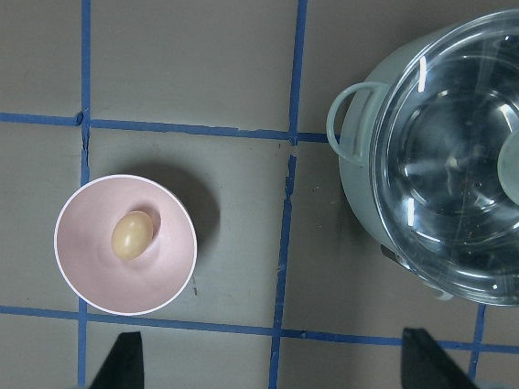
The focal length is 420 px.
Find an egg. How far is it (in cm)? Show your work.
Pixel: (131, 235)
Opposite edges: (132, 211), (132, 259)
Span in the image = 259 - 211 = 48 px
Actual span ≈ 5.4 cm
Distance = focal length * actual span / span in the image = 420 * 5.4 / 48 = 47.2 cm
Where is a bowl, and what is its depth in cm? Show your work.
Pixel: (88, 269)
Opposite edges: (125, 175), (125, 315)
Span in the image = 315 - 175 = 140 px
Actual span ≈ 14.7 cm
Distance = focal length * actual span / span in the image = 420 * 14.7 / 140 = 44.1 cm
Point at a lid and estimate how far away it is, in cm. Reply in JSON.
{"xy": [452, 169], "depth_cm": 44.6}
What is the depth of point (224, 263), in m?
0.509
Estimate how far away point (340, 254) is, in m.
0.501
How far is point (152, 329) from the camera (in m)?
0.526
